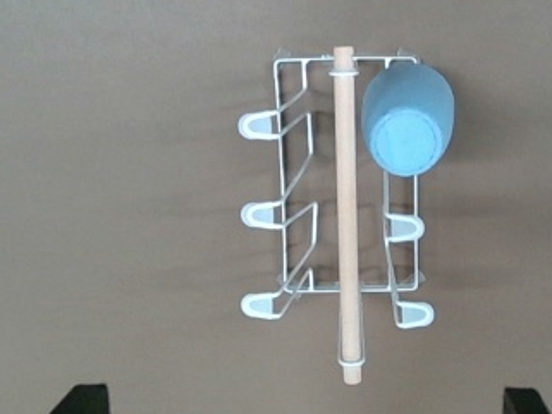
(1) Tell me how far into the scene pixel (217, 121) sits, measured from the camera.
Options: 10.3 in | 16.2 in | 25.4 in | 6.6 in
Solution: 25.4 in
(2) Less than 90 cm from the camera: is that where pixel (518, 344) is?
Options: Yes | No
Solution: Yes
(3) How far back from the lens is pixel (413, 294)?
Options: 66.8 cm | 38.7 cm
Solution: 66.8 cm
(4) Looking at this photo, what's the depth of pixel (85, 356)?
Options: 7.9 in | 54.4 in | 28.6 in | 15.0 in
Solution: 28.6 in
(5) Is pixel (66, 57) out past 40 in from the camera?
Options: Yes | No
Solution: No
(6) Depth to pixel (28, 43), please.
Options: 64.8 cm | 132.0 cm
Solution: 64.8 cm
